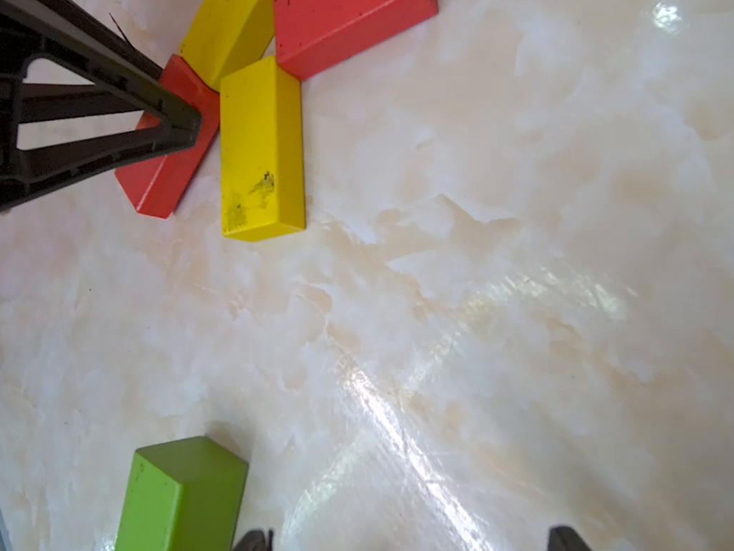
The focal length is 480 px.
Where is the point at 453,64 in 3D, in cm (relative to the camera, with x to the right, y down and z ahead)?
(3.0, -6.5, 15.8)

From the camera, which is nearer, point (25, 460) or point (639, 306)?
point (639, 306)

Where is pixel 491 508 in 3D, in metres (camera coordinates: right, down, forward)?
(0.037, 0.064, 0.136)

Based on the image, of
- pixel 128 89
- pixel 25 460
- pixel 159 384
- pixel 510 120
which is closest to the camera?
pixel 510 120

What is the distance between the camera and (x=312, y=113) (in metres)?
0.190

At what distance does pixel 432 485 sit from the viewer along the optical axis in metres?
0.147

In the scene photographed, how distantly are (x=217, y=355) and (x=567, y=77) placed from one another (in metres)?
0.163

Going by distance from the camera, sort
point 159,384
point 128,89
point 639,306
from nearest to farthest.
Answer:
1. point 639,306
2. point 128,89
3. point 159,384

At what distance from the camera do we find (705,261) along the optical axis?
11.3 cm

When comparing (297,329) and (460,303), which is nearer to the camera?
(460,303)

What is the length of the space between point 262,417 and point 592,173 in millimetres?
142

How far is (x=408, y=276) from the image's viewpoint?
0.522ft

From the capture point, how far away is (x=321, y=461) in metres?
0.171

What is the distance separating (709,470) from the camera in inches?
4.25

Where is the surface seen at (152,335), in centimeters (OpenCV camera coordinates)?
(-9.9, 2.6, 23.1)

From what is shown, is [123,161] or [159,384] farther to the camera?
[159,384]

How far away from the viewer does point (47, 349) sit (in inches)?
11.09

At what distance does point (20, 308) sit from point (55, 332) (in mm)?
43

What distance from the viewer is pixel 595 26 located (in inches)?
5.29

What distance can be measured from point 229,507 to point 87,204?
0.588ft

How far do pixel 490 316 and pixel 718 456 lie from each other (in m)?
0.065

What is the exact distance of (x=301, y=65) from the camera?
18.4 centimetres

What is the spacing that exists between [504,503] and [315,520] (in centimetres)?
7.1
